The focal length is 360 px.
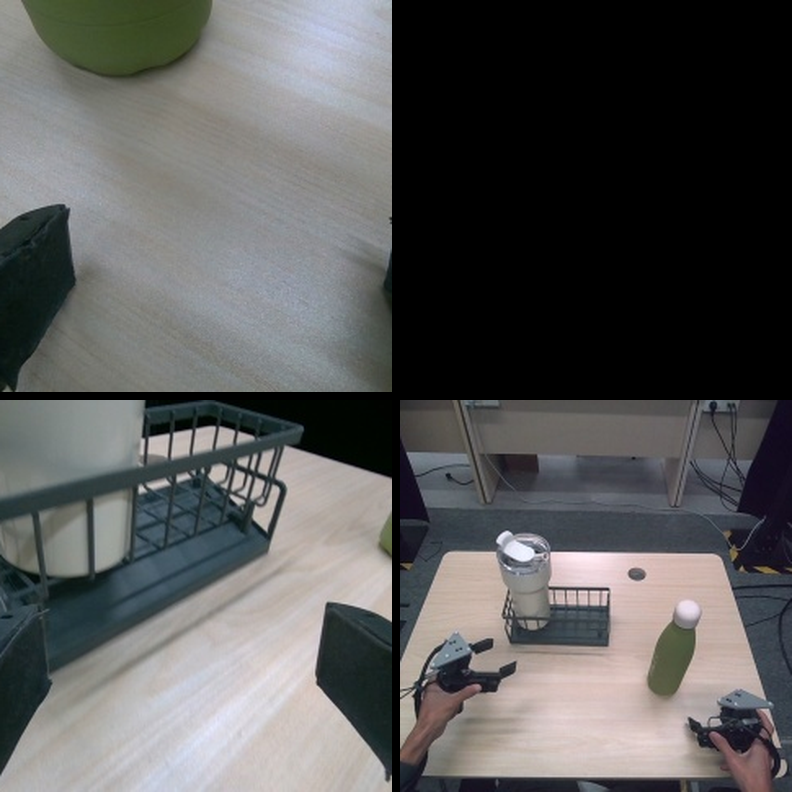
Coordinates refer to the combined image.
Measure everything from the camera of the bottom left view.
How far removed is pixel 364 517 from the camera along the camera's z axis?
42.3 cm

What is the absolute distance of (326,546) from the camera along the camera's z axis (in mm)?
353

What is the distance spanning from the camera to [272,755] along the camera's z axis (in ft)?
0.578

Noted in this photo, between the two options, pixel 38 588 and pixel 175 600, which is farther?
pixel 175 600

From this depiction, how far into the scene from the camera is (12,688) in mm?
70

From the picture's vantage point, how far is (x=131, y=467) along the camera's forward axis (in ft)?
0.527

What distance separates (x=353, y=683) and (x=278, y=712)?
0.119 m

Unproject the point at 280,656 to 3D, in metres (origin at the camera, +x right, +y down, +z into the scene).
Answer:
(0.051, 0.038, 0.228)

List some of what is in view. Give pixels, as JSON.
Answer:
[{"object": "wire basket", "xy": [201, 505]}]

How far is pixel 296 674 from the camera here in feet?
0.718

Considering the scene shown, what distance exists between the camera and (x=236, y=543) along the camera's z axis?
29.7 cm

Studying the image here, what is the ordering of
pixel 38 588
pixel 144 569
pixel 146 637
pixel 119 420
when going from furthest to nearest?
pixel 144 569, pixel 146 637, pixel 38 588, pixel 119 420

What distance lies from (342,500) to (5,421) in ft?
1.351

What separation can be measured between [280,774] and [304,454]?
1.785 ft

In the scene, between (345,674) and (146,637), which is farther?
(146,637)

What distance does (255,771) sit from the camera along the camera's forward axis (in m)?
0.168

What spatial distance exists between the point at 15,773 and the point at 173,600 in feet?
0.456

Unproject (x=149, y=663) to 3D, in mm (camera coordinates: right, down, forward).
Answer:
(-28, 40, 206)
